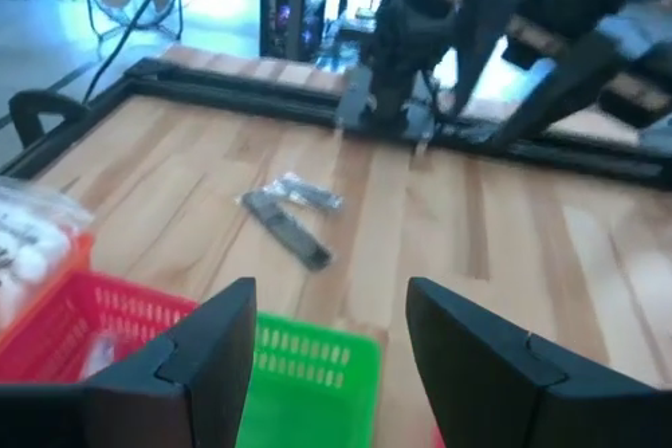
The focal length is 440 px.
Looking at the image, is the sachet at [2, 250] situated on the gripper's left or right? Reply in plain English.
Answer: Left, no doubt.
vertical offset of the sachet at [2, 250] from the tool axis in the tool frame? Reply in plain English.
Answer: It's 0.069 m down in the gripper's frame.
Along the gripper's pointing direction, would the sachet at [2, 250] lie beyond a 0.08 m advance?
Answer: Yep.
